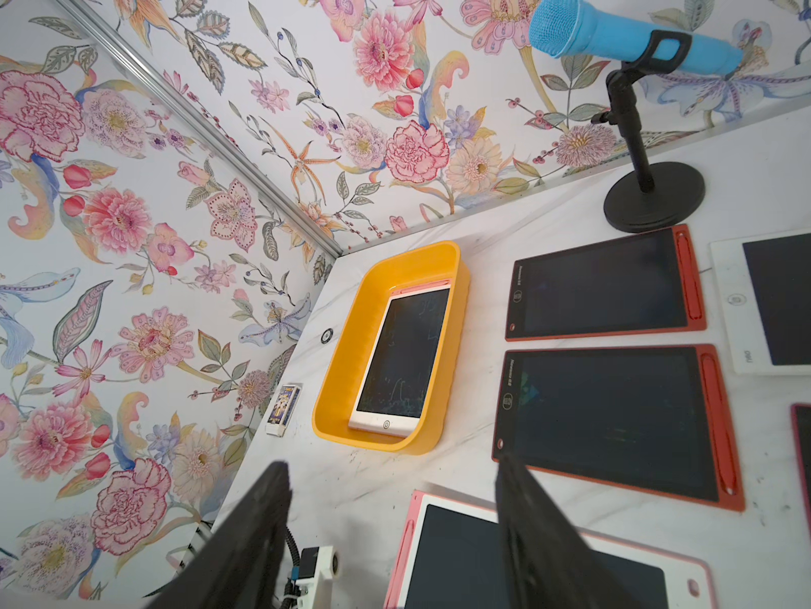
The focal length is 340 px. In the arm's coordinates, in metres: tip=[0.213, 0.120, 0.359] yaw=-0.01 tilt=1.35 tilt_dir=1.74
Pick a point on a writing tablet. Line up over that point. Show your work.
Writing tablet: at (621, 417)
Where the gripper would land: below the image
Gap right in the image: about 0.046 m
Gap up in the image: about 0.150 m
Image right, in the arm's axes = (cos(yaw), sin(yaw)) = (cos(-0.01), sin(-0.01)) = (1.000, -0.010)
Image up, in the arm's axes = (-sin(yaw), cos(yaw)) = (0.010, 1.000)
Move = gap right * image right + gap up * image up = 0.046 * (1.000, -0.010) + 0.150 * (0.010, 1.000) = (0.048, 0.150) m
New position = tip + move = (0.213, 0.120) + (0.048, 0.150) = (0.261, 0.270) m
Distance to move = sqrt(0.048^2 + 0.150^2) = 0.157 m
Lined up before the move (within 0.02 m)? 0.157 >= 0.02, so no
